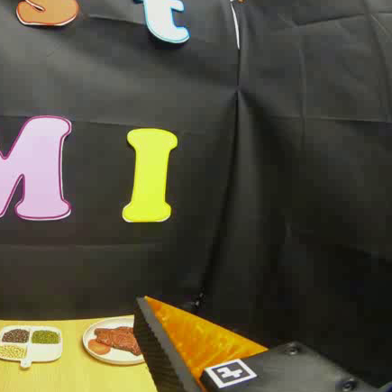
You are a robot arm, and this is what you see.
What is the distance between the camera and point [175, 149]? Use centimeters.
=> 88.9 cm.
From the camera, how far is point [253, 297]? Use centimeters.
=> 93.9 cm.
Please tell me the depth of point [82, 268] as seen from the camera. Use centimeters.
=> 77.4 cm.
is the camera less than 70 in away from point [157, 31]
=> Yes.
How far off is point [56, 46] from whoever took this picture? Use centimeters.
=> 65.9 cm.
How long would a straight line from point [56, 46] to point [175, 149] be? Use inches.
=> 19.4 in.
